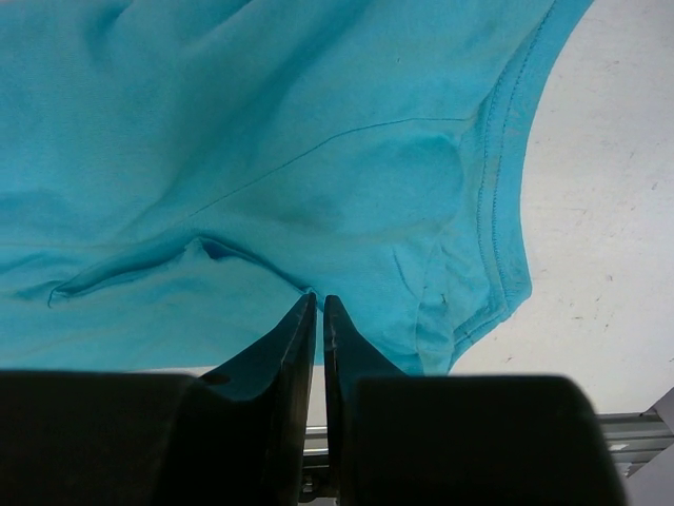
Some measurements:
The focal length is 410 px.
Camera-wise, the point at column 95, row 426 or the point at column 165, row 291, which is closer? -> The point at column 95, row 426
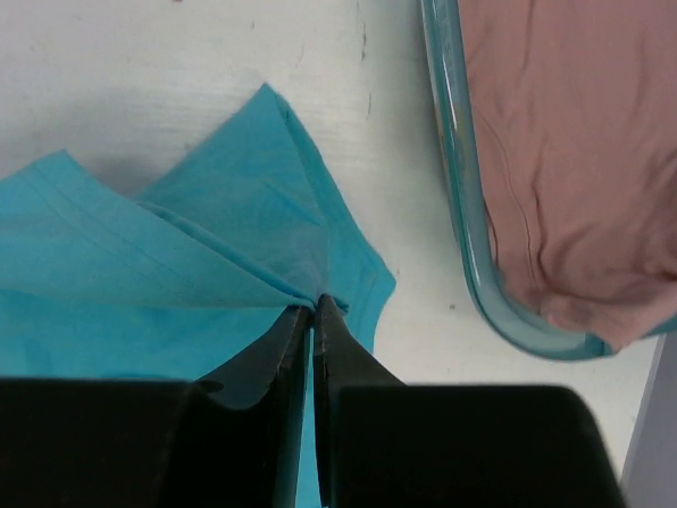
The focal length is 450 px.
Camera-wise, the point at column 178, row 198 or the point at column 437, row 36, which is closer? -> The point at column 437, row 36
